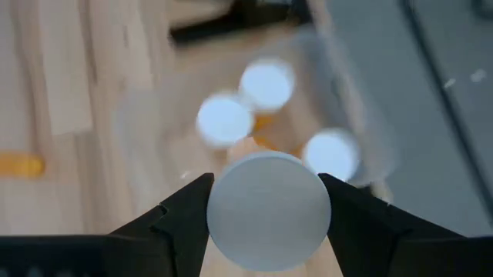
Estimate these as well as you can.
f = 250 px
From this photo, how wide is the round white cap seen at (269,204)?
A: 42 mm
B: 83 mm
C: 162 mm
A
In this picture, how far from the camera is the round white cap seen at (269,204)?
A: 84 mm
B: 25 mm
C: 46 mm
A
